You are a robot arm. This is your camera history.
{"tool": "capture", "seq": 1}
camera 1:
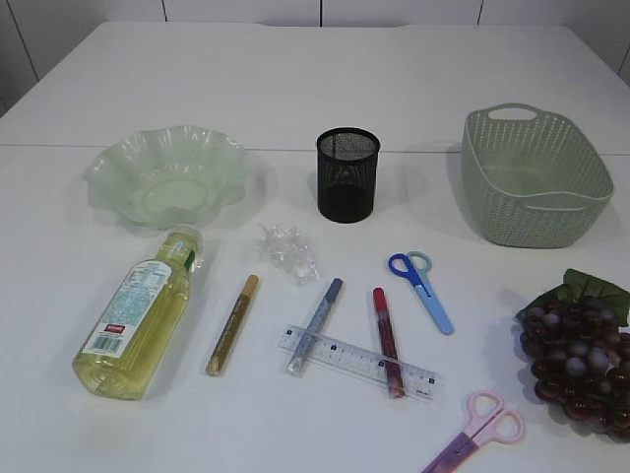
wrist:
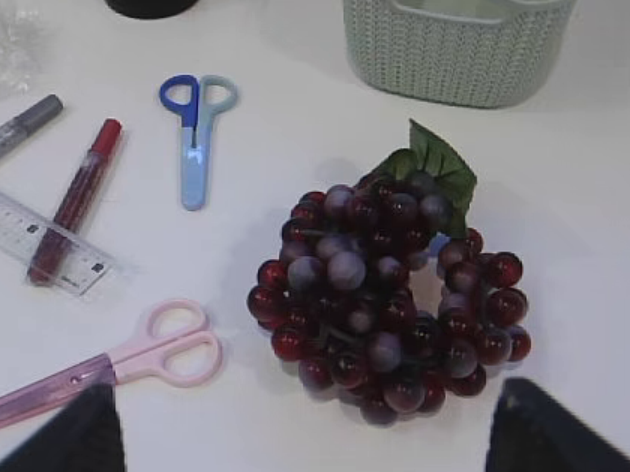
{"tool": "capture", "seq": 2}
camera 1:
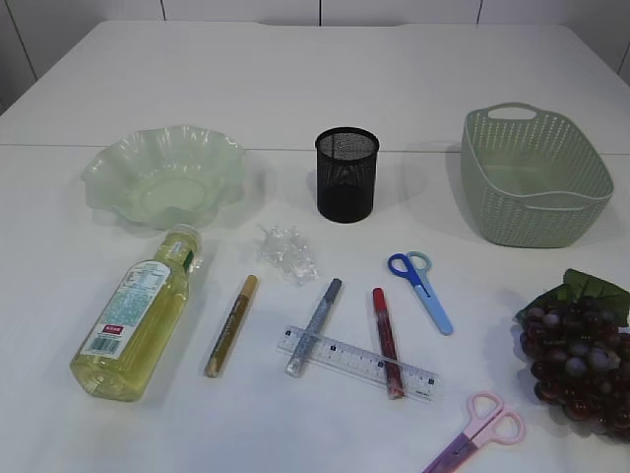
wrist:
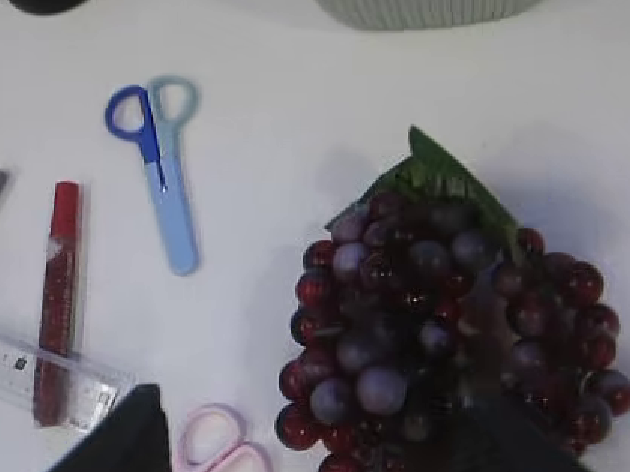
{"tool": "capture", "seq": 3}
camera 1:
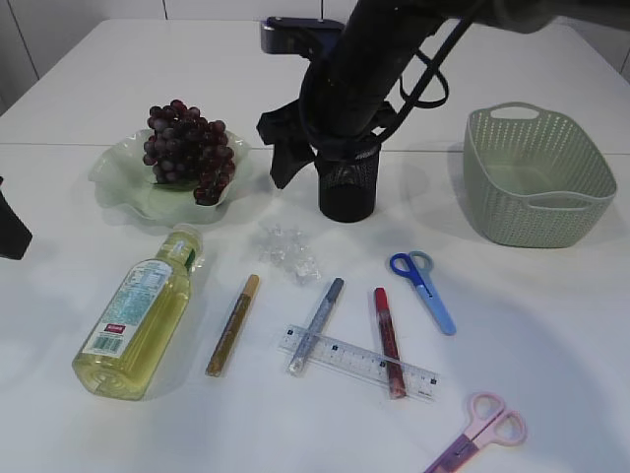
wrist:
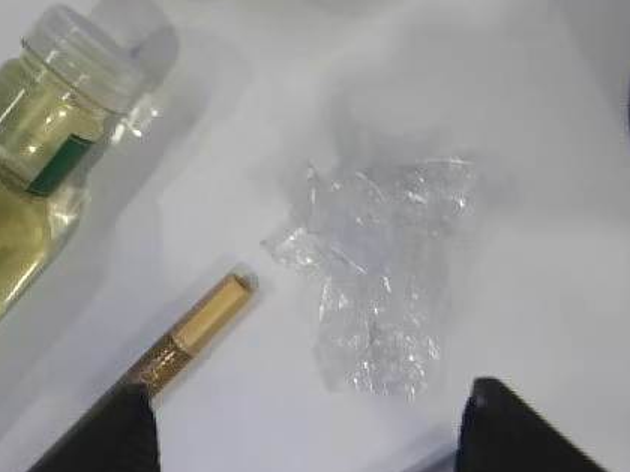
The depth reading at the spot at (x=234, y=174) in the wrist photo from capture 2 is 393 mm.
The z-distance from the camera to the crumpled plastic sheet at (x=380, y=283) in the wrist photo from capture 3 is 268 mm.
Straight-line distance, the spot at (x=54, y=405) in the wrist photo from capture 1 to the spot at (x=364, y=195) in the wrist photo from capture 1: 190 mm.
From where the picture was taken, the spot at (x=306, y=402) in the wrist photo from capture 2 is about 291 mm away.
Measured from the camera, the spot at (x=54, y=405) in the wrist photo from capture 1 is 364 mm away.
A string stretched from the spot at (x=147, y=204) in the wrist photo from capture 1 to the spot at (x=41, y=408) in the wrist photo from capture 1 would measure 143 mm.
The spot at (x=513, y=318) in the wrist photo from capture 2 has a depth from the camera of 303 mm.
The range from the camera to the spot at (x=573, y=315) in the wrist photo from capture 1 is 405 mm.
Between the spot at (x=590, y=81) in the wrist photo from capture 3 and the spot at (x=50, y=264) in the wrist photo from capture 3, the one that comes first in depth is the spot at (x=590, y=81) in the wrist photo from capture 3.
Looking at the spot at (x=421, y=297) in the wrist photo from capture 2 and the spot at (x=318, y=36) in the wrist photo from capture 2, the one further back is the spot at (x=318, y=36) in the wrist photo from capture 2.
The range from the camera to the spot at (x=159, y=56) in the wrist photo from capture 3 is 296 mm.
